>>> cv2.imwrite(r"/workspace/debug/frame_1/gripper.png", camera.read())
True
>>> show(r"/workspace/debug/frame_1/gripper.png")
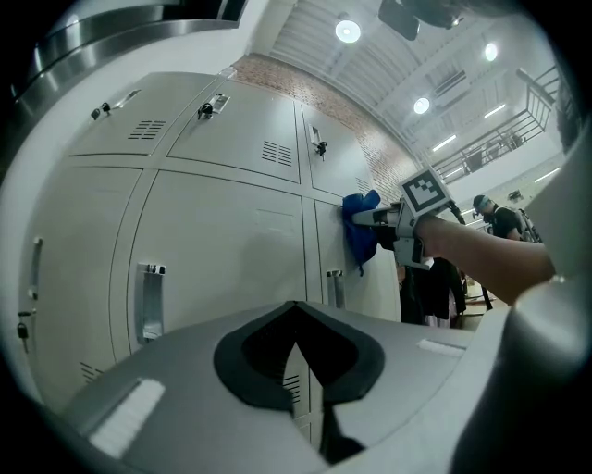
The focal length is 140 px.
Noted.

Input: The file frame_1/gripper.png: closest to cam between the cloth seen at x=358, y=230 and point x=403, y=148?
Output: The cloth seen at x=358, y=230
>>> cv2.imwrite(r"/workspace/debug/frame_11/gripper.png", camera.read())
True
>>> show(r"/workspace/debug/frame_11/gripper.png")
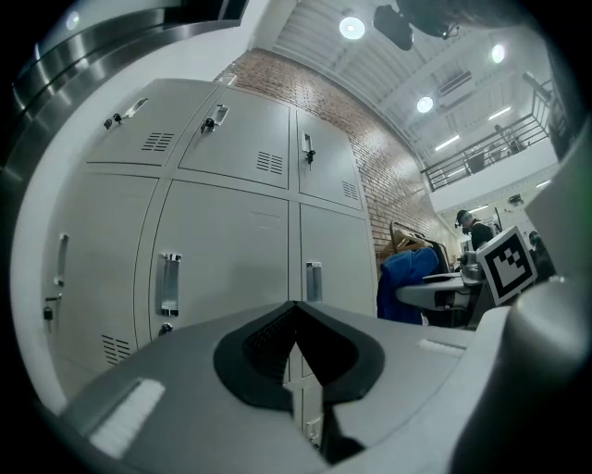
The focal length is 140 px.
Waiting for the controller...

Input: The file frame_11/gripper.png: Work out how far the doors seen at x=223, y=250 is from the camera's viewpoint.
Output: Approximately 24.1cm
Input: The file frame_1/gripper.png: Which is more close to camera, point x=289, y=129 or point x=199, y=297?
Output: Point x=199, y=297
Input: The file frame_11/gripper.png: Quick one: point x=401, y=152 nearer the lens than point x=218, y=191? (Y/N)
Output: N
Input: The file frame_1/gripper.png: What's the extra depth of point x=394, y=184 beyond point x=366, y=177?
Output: Approximately 150.9cm
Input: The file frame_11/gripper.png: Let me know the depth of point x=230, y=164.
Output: Approximately 28.8cm
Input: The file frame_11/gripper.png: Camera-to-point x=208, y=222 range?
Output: Approximately 23.9cm
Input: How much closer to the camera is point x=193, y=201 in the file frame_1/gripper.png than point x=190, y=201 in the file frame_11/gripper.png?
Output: 5.2cm
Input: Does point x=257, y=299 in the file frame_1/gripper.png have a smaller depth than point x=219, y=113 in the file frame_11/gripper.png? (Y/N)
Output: Y
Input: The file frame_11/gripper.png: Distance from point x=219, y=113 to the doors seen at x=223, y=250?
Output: Approximately 40.7cm
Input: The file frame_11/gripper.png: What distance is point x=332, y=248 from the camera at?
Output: Approximately 35.9cm
